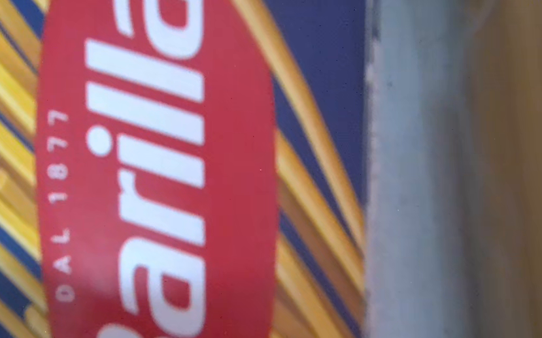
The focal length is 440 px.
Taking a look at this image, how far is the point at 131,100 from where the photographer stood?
64mm

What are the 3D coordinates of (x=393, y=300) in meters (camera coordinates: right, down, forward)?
(0.025, 0.027, 0.104)

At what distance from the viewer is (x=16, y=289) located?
0.211 ft

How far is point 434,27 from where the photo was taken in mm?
102

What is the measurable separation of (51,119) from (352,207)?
0.047 metres

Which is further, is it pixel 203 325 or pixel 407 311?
pixel 407 311

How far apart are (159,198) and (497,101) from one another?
0.206ft

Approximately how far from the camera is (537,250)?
0.288ft

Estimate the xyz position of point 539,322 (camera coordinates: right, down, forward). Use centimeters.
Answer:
(4.5, 2.5, 9.0)

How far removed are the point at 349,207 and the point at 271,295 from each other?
17mm

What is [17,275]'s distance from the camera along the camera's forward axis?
6.4cm

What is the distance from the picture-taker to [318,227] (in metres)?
0.069

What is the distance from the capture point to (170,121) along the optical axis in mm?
65

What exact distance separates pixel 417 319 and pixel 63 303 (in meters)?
0.075

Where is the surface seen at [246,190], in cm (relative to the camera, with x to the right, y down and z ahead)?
(-0.4, 0.3, 6.7)

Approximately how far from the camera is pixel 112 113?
2.50 inches

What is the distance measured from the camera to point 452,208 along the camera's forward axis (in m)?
0.105

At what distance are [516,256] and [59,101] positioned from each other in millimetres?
84

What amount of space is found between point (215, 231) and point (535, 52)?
0.192ft
